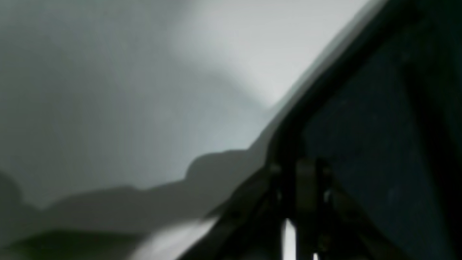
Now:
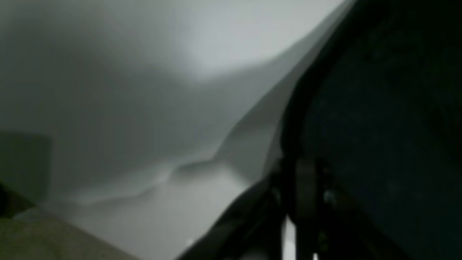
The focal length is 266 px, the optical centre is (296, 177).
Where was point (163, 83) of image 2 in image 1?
out of view
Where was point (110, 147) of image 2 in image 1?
out of view
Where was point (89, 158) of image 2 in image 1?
out of view
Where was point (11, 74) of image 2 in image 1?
out of view
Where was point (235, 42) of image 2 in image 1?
out of view
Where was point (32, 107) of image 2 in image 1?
out of view
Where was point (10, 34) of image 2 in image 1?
out of view
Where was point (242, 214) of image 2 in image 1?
on the gripper
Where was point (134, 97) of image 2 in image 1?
out of view
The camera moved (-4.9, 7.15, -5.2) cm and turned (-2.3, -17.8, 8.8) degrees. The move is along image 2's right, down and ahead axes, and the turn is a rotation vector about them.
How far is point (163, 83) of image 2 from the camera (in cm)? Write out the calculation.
In image 1: out of view, so can't triangulate
Estimated depth ~ 12.9 cm
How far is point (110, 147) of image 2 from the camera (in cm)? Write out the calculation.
In image 1: out of view, so can't triangulate
Estimated depth ~ 12.5 cm
